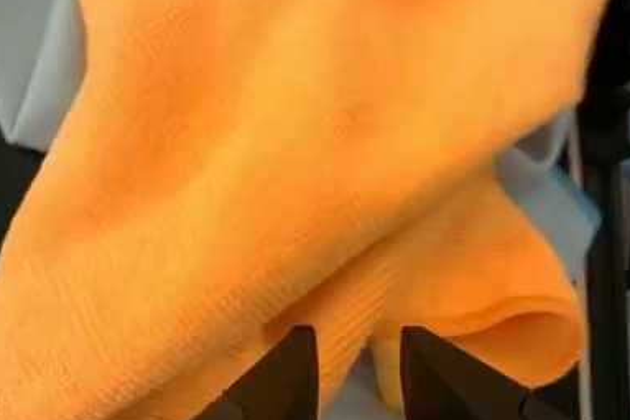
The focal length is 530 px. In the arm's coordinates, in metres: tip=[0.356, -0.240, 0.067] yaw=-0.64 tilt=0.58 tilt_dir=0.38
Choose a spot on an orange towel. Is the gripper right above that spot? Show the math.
Orange towel: at (275, 201)
Going straight down, the gripper lands at: (340, 347)
Gap right in the picture ≈ -0.018 m
Gap up in the picture ≈ 0.030 m
Picture right, in the arm's axes = (cos(yaw), sin(yaw)) = (cos(-0.64), sin(-0.64)) = (0.802, -0.597)
Picture up, in the arm's axes = (-sin(yaw), cos(yaw)) = (0.597, 0.802)
Move = gap right * picture right + gap up * picture up = -0.018 * (0.802, -0.597) + 0.030 * (0.597, 0.802) = (0.003, 0.035) m
New position = tip + move = (0.356, -0.240) + (0.003, 0.035) = (0.359, -0.205) m
Length of the move = sqrt(0.003^2 + 0.035^2) = 0.035 m
Lined up (within 0.02 m)? 0.035 >= 0.02, so no
